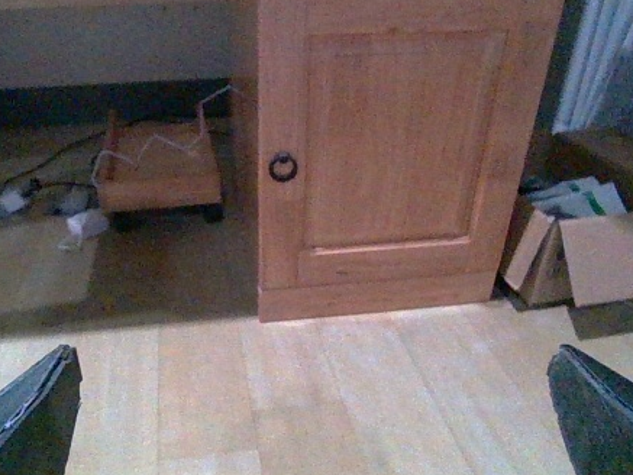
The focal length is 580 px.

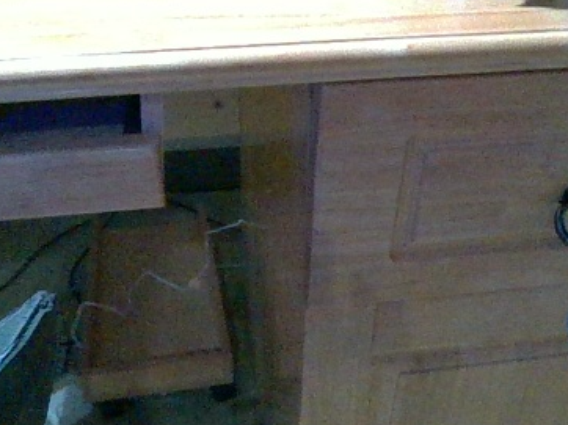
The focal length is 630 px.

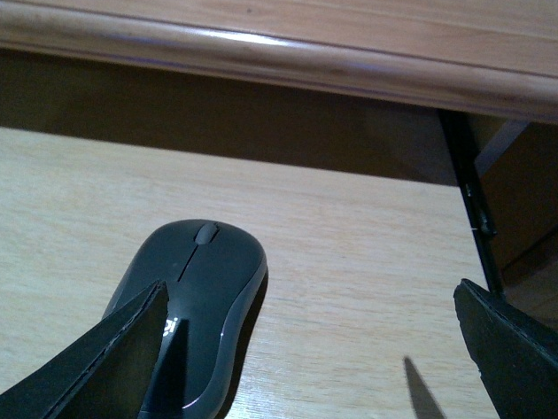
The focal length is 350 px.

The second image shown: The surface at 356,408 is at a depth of 59.6 cm.
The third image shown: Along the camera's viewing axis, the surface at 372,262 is 18.8 cm out.
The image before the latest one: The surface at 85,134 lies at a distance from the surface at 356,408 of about 36.4 cm.
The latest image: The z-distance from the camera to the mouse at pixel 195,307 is 13.0 cm.
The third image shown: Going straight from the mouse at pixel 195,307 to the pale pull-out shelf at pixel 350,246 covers 9.6 cm.
